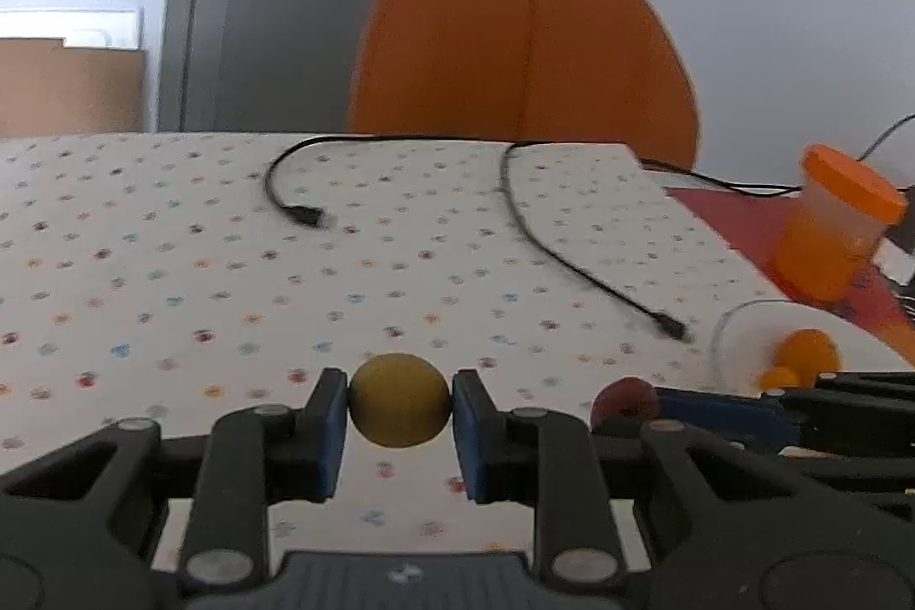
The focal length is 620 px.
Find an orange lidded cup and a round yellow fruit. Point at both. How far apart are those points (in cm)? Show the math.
Orange lidded cup: at (837, 222), depth: about 39.6 cm
Round yellow fruit: at (400, 400), depth: about 14.2 cm
Gap in the image plane: about 33.8 cm
Depth gap = 39.6 - 14.2 = 25.4 cm
Straight-line distance = sqrt(gap in the image plane^2 + depth gap^2) = sqrt(33.8^2 + 25.4^2) = 42.3 cm
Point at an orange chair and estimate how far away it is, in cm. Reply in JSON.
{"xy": [528, 55], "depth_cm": 70.8}
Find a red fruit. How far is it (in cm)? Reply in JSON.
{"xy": [624, 400], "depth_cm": 17.2}
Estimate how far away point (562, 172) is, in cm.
48.1
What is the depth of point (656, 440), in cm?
9.0
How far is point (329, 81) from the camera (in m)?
1.637
